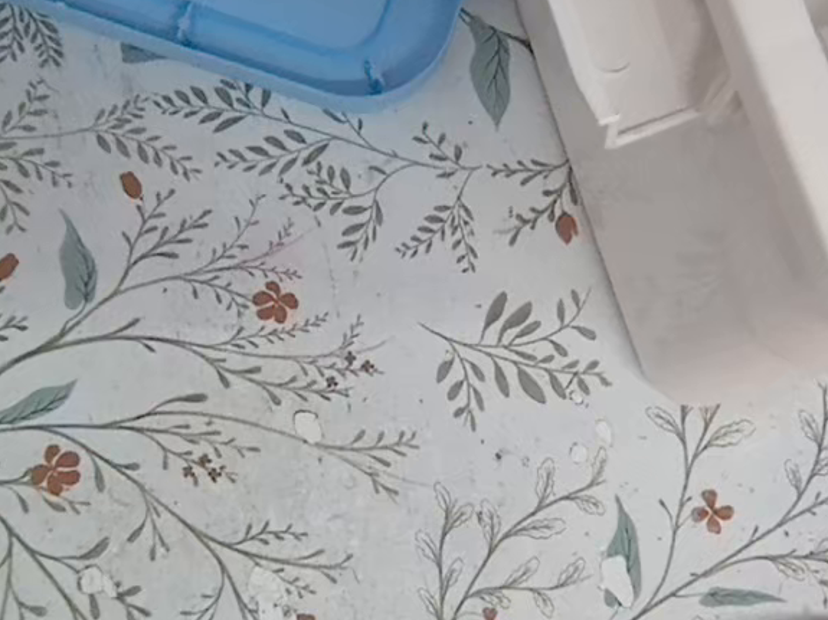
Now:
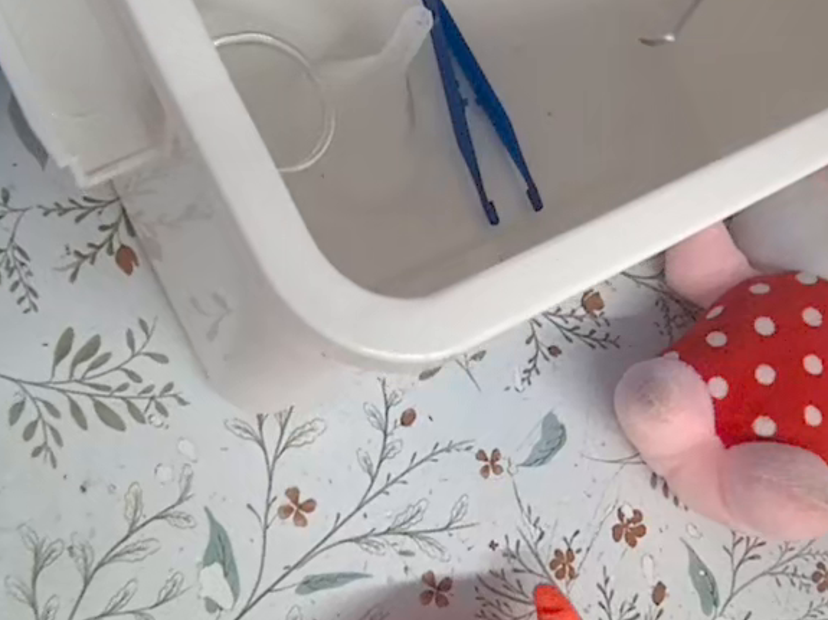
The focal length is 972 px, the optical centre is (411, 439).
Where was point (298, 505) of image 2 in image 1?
[714, 510]
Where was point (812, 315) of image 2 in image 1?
out of view
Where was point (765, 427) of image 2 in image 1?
out of view
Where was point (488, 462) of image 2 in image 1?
out of view
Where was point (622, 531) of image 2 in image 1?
out of view
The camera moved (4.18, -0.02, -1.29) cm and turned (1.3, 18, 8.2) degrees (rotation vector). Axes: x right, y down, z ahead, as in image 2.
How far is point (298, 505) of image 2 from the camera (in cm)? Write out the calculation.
Same point in image 1: (714, 510)
Lens distortion: small
Corrected for the turn = (714, 510) rotated by (-1.3, -18, -8.2) degrees = (409, 508)
Parallax in x = 409 - 298 = 111 px
Pixels from centre = 409 - 411 = -2 px
Depth = (focal length * move right - pixels from centre * move ahead) / parallax = (972 * 4.18 - (-2) * (-1.29)) / 111 = (4062.96 - 2.58) / 111 = 4060.38 / 111 = 36.6 cm
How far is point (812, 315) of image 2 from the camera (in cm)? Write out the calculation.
Same point in image 1: out of view, so can't triangulate
Depth by eye: about 39.4 cm
